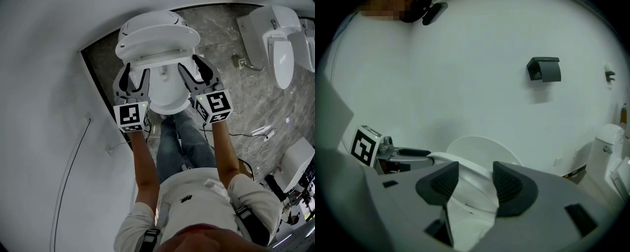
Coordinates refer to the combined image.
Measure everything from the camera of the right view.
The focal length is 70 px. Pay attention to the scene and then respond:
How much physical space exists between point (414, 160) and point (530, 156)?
65.4 cm

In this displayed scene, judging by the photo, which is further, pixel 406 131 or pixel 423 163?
pixel 406 131

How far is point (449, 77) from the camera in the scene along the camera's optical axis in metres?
0.463

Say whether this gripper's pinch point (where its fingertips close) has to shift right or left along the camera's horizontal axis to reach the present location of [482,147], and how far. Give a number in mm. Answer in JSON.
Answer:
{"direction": "right", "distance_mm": 30}

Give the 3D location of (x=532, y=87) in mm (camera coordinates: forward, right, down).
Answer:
(340, 336, -219)

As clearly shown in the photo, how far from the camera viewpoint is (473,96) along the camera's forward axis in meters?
0.458

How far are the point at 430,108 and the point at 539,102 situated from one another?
811 mm

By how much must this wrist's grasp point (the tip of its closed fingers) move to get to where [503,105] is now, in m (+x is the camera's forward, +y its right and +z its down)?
(0.315, 0.180, -0.173)

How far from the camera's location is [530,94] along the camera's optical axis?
1.170 feet

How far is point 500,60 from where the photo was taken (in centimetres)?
34.5

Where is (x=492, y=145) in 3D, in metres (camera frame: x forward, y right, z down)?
(0.202, 0.048, 0.058)

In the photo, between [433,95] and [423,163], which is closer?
[423,163]

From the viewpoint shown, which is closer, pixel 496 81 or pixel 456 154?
pixel 456 154

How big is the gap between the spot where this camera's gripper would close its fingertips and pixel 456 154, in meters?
0.184

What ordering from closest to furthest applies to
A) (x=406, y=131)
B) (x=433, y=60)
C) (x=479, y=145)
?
(x=479, y=145) < (x=433, y=60) < (x=406, y=131)

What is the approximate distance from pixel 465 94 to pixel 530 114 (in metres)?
0.428

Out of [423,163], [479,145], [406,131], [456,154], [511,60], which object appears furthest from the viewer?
[406,131]

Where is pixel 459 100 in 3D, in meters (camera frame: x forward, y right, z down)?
(0.492, -0.106, -0.171)

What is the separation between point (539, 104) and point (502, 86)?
249 millimetres

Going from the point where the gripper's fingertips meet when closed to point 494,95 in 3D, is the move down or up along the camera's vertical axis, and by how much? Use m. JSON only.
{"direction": "up", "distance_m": 0.229}

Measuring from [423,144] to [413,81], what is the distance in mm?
680

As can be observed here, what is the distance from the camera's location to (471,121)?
0.512 m

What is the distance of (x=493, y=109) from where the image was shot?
1.462 feet

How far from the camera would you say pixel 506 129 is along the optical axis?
1.502 feet

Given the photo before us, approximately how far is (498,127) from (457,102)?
32.8 centimetres

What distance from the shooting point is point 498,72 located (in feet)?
1.228

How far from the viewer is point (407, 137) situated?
54.7cm
